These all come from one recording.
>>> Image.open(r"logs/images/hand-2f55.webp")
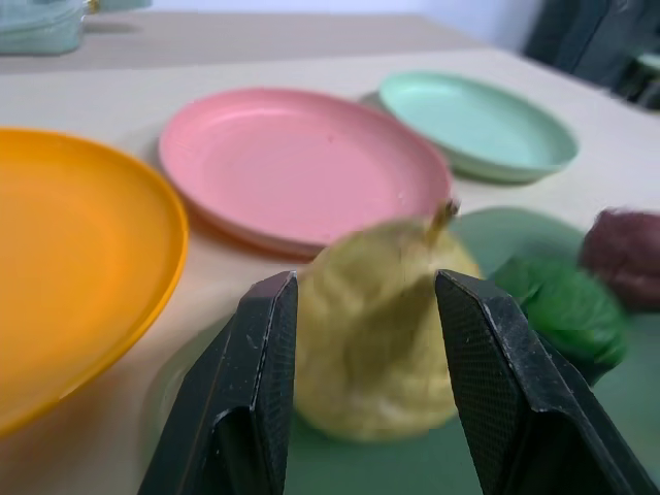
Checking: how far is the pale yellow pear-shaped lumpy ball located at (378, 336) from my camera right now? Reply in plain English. I'd say 0.109 m.
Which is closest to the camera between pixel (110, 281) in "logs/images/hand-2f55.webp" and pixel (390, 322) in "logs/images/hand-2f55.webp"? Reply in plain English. Going with pixel (390, 322) in "logs/images/hand-2f55.webp".
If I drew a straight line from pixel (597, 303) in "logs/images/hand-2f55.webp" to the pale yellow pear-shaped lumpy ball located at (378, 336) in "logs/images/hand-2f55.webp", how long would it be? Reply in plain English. The distance is about 0.104 m.
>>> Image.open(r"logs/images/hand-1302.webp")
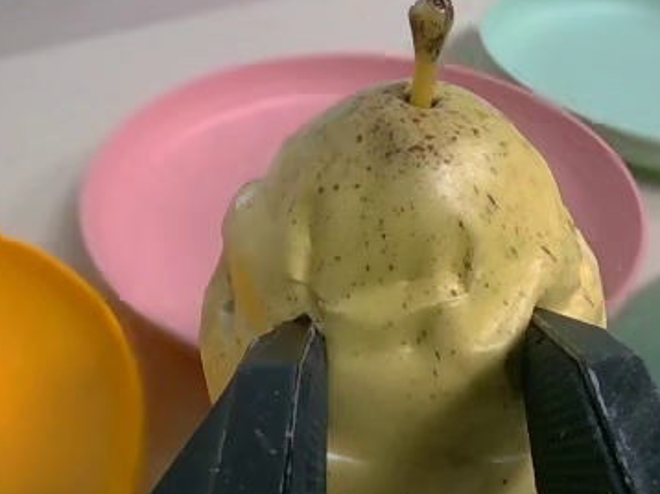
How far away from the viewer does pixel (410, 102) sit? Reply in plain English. Depth: 0.103 m.
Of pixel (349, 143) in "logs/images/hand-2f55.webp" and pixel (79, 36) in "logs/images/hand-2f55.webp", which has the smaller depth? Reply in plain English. Pixel (349, 143) in "logs/images/hand-2f55.webp" is the nearer one.
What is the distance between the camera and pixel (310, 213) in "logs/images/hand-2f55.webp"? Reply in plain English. Depth: 0.256 m.
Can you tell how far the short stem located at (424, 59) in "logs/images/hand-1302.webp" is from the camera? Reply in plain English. I'd say 0.097 m.
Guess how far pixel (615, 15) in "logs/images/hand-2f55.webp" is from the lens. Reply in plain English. About 0.982 m.
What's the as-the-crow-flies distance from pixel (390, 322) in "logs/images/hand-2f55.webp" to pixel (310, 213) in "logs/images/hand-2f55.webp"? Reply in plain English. About 0.156 m apart.
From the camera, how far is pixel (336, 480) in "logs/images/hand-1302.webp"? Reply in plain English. Looks like 0.099 m.
